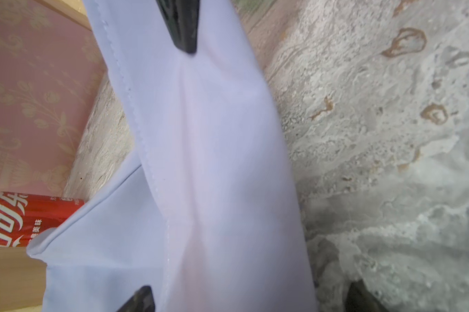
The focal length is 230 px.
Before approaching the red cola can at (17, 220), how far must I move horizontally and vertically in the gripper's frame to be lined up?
28.5 centimetres to the left and 10.0 centimetres down
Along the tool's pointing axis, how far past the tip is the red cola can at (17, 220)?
Roughly 16.2 centimetres
